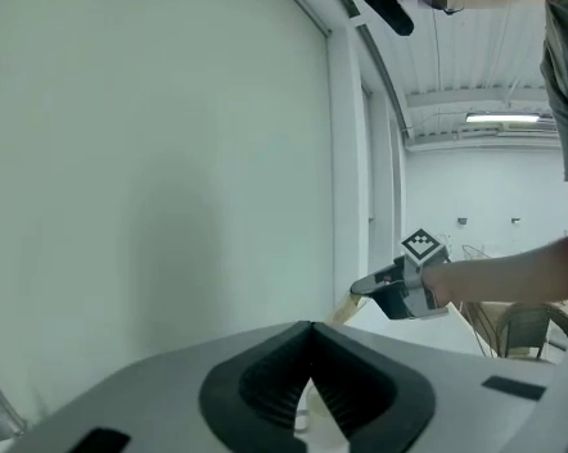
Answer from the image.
Along the camera's viewing axis, pixel x=325, y=149 is 1080 mm out.
Between pixel x=479, y=181 and pixel x=275, y=254, the greater distance from the camera belongs to pixel x=479, y=181.
Pixel x=424, y=112 lies at roughly 2365 mm from the camera.
The Euclidean distance from pixel x=275, y=254 to pixel x=325, y=149 measures 706 mm.
Relative to the camera, pixel x=347, y=241 sits at a depth of 1116 mm.
The range from the camera to pixel x=234, y=194 is 605 mm.
